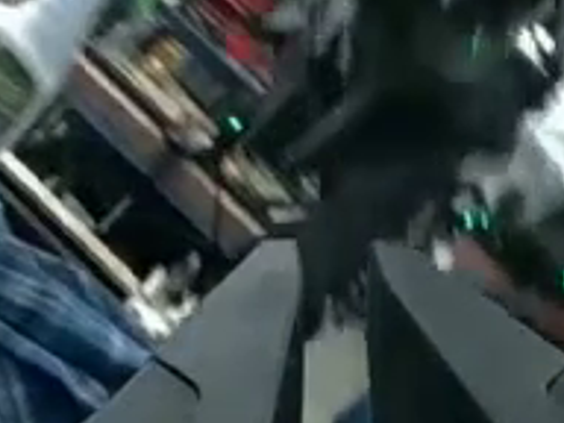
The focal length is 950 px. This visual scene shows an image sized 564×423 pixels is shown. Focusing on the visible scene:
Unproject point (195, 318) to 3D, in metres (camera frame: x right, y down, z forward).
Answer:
(-0.007, 0.009, 0.083)

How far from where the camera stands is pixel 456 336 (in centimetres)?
8.2

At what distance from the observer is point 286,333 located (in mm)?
81

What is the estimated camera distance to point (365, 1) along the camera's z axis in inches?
19.93

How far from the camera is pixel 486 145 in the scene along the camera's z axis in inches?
19.18

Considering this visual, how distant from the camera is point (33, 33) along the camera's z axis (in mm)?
691

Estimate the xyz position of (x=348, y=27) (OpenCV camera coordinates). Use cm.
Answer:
(3.6, -10.2, 52.3)

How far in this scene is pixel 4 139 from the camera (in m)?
0.70

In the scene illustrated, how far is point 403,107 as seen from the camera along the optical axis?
0.48 m

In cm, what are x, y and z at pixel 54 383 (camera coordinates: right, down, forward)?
(-8.5, 6.4, 36.0)

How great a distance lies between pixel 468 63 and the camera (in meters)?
0.47

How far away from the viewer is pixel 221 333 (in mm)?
80
